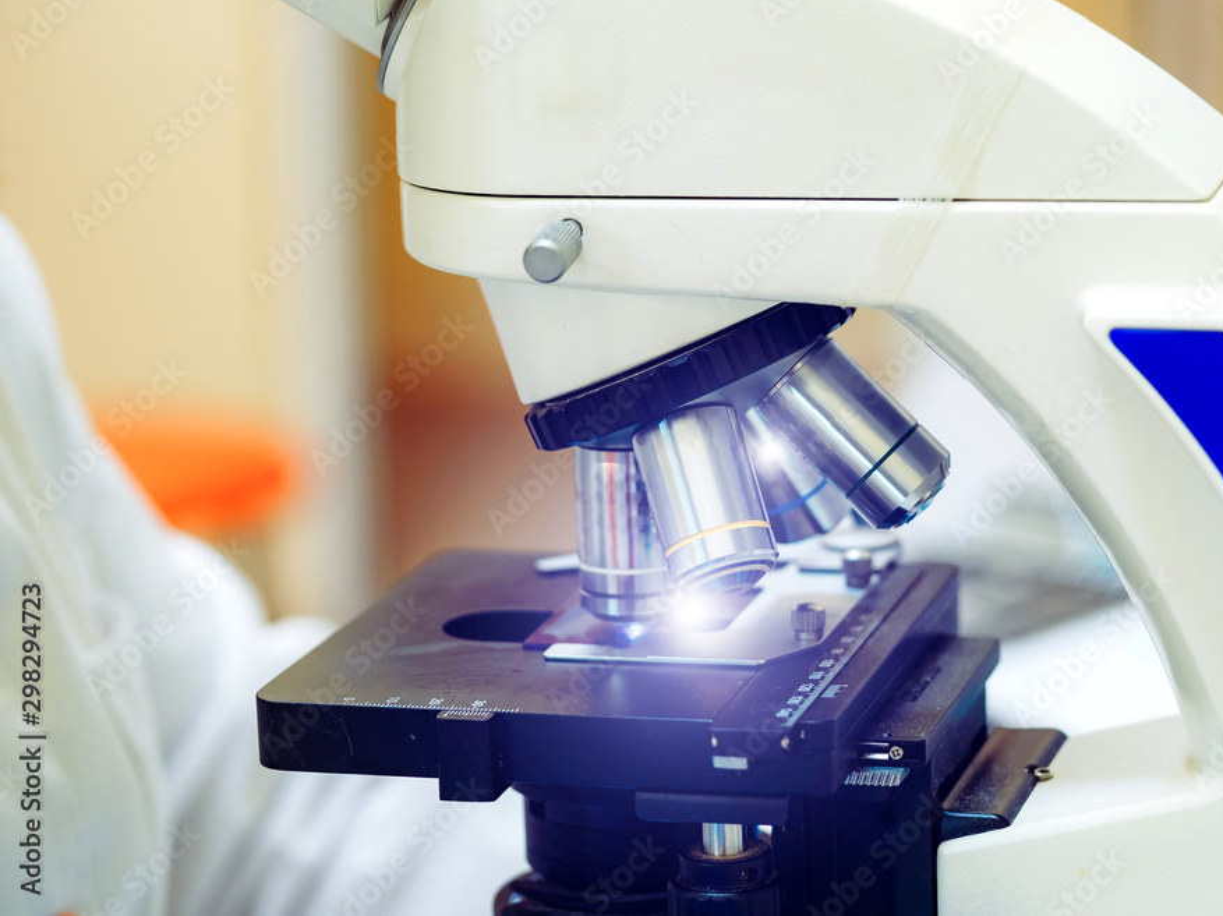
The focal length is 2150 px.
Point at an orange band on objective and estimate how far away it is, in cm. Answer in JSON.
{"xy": [717, 530], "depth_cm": 42.8}
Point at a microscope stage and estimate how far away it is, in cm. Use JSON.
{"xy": [619, 714], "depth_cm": 43.5}
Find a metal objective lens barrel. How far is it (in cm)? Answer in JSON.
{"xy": [856, 437], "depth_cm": 44.0}
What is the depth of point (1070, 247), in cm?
41.0
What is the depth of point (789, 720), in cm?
42.6
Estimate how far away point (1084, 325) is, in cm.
41.0
